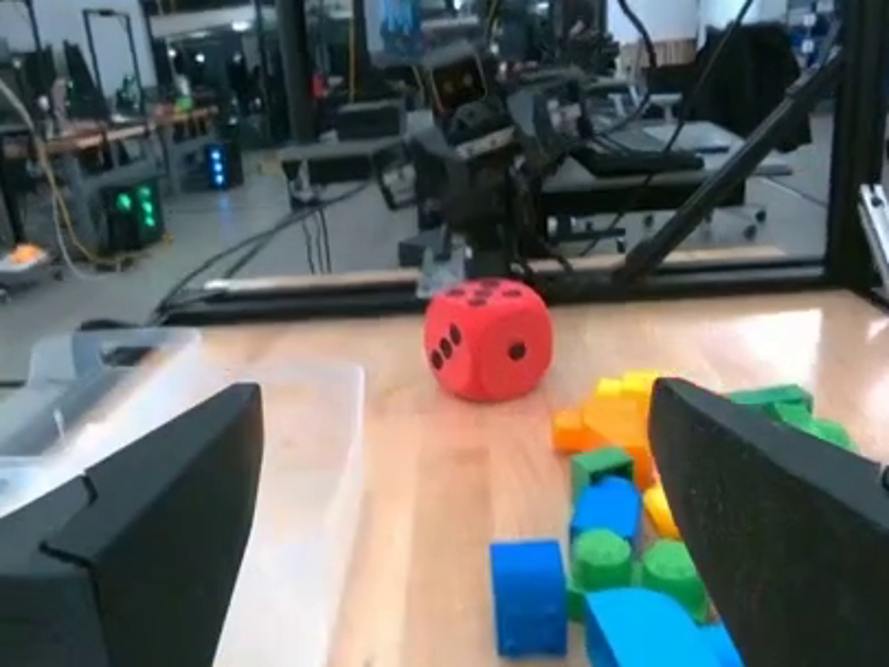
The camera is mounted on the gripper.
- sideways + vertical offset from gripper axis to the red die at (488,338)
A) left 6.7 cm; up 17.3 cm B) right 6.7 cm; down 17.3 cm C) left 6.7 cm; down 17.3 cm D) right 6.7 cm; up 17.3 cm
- B)
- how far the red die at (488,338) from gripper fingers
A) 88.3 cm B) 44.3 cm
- B)
